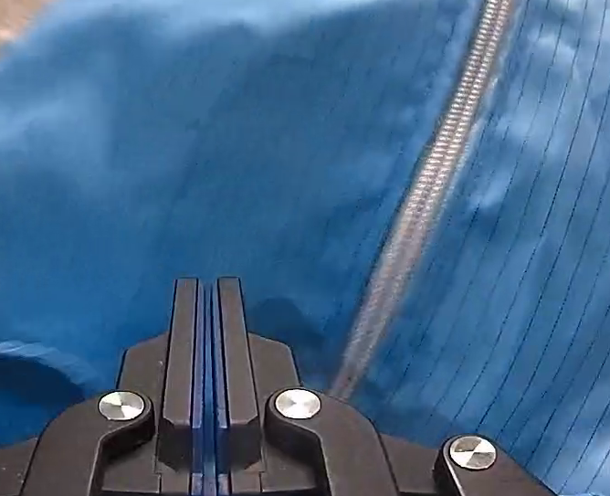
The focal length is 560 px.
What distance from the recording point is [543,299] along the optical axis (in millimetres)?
121

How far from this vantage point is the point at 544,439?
0.116m

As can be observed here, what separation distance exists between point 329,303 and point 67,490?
8.6cm

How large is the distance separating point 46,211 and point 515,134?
13.4cm

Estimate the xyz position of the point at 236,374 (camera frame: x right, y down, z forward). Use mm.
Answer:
(-10, 20, 87)

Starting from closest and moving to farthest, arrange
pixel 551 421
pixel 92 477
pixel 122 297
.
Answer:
pixel 92 477, pixel 551 421, pixel 122 297

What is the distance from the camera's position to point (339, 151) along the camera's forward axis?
0.142m

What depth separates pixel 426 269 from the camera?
0.128m

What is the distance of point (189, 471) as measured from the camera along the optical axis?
0.072m

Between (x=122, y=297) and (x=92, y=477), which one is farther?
(x=122, y=297)

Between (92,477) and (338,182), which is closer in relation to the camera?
(92,477)

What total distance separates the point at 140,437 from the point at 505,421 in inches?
3.26

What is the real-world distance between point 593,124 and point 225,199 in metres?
0.098

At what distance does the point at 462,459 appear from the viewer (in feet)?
0.235

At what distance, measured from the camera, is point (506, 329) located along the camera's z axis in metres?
0.122

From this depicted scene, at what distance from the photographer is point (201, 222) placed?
0.493ft

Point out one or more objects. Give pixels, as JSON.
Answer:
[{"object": "silver zipper", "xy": [446, 163]}]

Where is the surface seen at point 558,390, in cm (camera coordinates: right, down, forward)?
(5.8, 3.4, 11.7)
